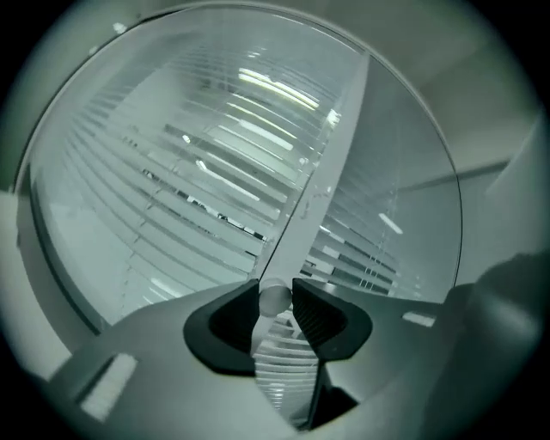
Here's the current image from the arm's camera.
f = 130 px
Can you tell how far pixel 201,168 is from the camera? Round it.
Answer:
Depth: 6 in.
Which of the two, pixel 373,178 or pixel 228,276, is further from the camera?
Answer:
That would be pixel 373,178.
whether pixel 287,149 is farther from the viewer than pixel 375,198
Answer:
no
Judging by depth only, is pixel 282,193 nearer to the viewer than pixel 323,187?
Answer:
no
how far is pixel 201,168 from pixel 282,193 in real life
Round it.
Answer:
They're about 4 in apart.
